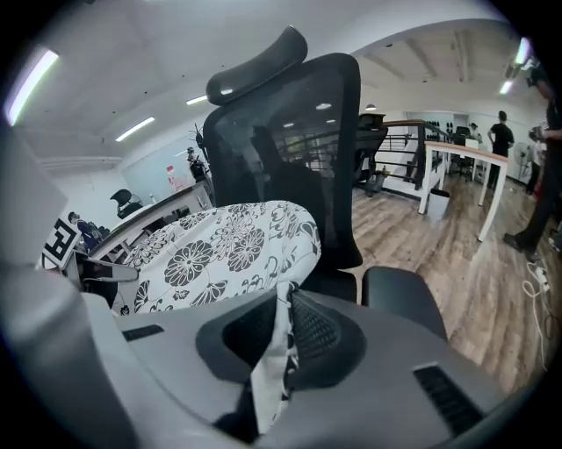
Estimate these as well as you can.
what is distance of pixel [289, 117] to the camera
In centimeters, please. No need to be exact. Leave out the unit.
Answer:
25
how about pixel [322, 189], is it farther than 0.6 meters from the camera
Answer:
No.
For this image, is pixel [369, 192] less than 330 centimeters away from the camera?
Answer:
Yes.
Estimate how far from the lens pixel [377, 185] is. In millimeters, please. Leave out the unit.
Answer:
1535
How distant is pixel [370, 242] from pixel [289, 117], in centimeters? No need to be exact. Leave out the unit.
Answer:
101
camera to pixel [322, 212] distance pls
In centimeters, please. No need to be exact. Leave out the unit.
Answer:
28
